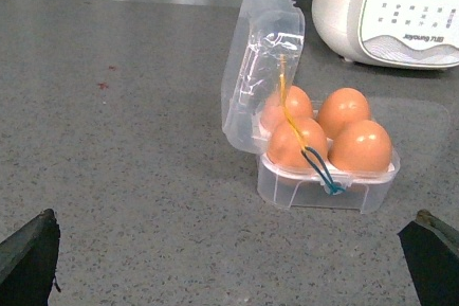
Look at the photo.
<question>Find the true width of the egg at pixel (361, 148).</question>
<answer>4.0 centimetres</answer>
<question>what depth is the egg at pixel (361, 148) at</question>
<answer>29.0 centimetres</answer>
